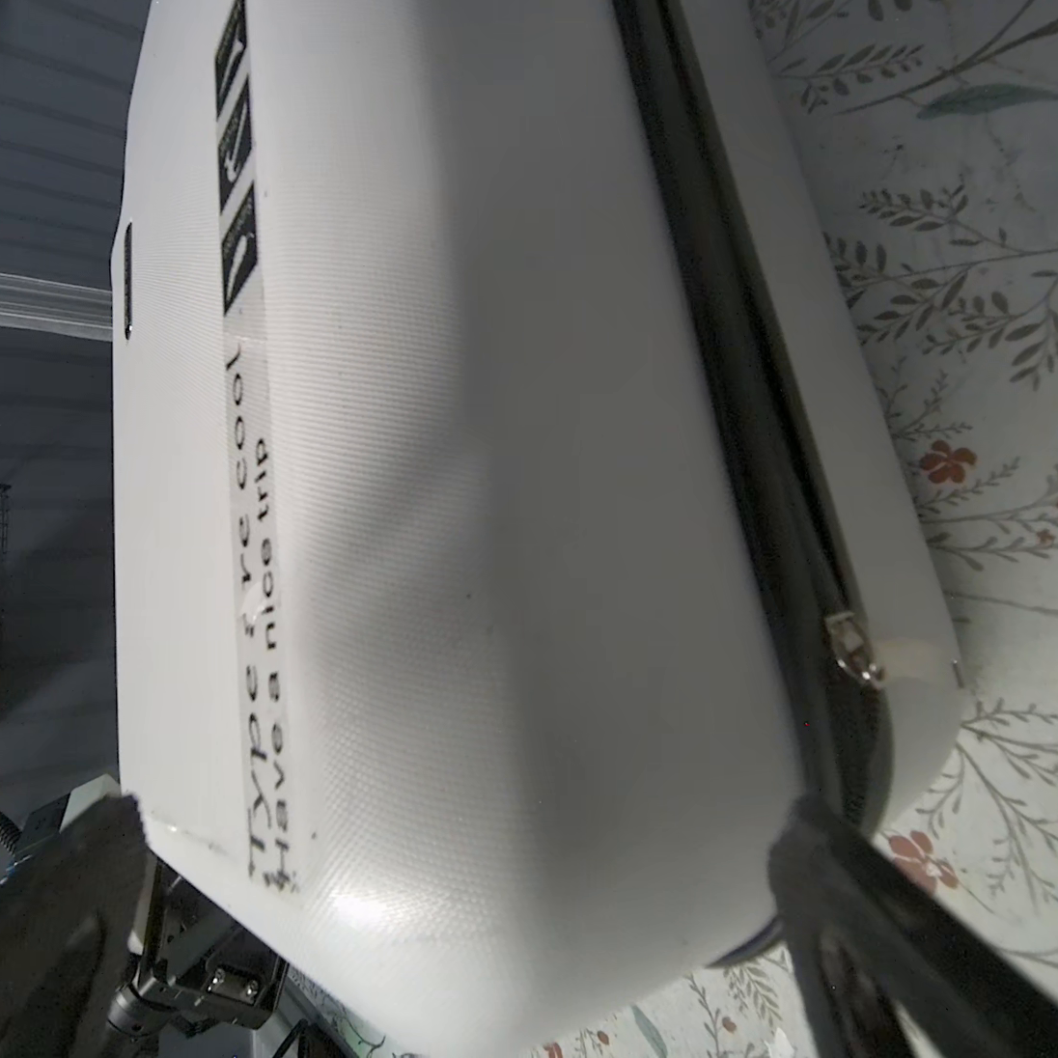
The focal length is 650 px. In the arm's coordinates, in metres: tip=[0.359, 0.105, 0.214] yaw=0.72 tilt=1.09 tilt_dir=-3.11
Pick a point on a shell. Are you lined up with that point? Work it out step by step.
Shell: pixel (470, 501)
Where the gripper would land, going straight down: (512, 817)
Error right in the picture ≈ -0.005 m
Error up in the picture ≈ 0.046 m
Picture right, in the arm's axes = (cos(yaw), sin(yaw)) = (cos(0.72), sin(0.72)) = (0.752, 0.659)
Picture up, in the arm's axes = (-sin(yaw), cos(yaw)) = (-0.659, 0.752)
Move = error right × picture right + error up × picture up = -0.005 × (0.752, 0.659) + 0.046 × (-0.659, 0.752) = (-0.034, 0.031) m
Goal = tip + move = (0.359, 0.105) + (-0.034, 0.031) = (0.325, 0.136) m
Distance to move = √((-0.034)² + 0.031²) = 0.046 m
Lined up (within 0.02 m)? 0.046 ≥ 0.02, so no
